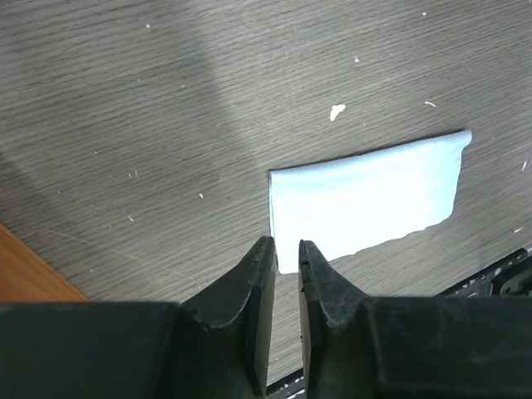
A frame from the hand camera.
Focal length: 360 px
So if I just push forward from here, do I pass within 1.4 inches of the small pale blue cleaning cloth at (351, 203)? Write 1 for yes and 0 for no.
0
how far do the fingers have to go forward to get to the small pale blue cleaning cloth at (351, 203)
The small pale blue cleaning cloth at (351, 203) is 2.4 inches ahead.
